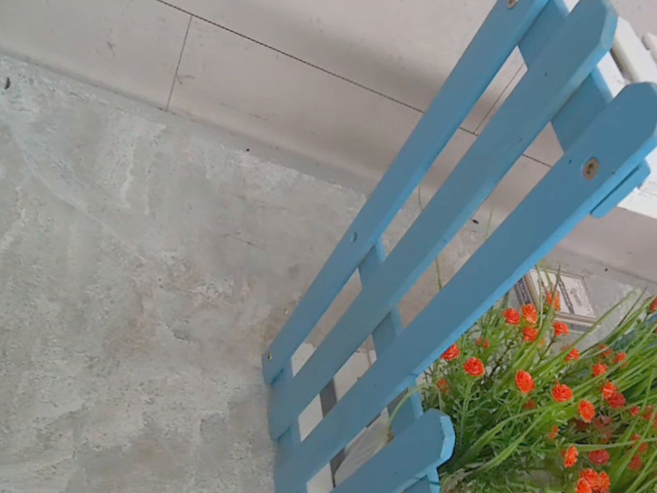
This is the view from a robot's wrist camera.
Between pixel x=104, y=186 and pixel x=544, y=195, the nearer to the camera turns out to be pixel x=544, y=195.
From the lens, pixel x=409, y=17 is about 502 mm away.
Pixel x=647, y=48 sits 262 mm from the camera.
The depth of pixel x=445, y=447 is 233 mm.
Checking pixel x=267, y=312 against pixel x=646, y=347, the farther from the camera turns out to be pixel x=267, y=312.
